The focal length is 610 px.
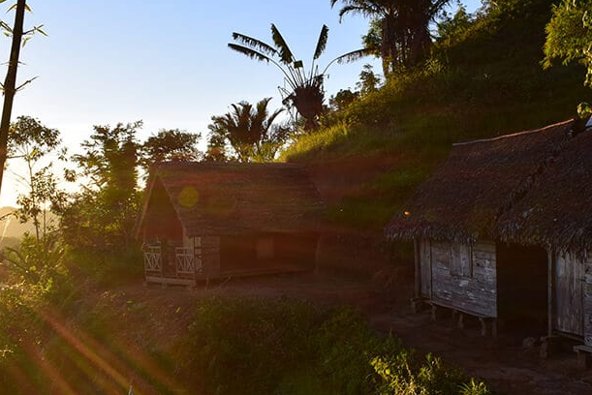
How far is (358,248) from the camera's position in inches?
834

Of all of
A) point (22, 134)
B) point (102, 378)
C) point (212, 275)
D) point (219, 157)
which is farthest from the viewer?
point (219, 157)

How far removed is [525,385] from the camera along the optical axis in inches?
377

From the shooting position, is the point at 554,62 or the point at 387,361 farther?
the point at 554,62

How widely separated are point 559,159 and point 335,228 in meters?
10.9

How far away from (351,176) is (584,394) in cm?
1711

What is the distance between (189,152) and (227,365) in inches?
958

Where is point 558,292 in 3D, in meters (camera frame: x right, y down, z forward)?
(4.95, 1.80, 10.96)

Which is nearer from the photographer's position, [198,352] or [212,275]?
[198,352]

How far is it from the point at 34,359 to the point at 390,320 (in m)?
12.3

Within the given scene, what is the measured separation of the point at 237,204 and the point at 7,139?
19.0 metres

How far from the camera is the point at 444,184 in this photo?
15257mm

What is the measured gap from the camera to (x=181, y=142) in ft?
120

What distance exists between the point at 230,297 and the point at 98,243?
1534cm

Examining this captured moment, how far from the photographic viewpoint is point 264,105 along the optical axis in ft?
133

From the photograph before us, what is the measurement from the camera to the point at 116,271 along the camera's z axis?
24935 millimetres

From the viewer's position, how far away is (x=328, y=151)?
2855 centimetres

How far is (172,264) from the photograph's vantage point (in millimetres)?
22383

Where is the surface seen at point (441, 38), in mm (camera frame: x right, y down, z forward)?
(9433, -10332, 38735)

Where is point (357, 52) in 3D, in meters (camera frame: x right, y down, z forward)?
(3.60, -8.45, 35.38)

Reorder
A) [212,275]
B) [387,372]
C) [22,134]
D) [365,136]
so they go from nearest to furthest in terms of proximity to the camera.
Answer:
[387,372], [212,275], [365,136], [22,134]

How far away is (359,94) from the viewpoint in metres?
35.8

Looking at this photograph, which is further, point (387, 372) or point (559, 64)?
point (559, 64)
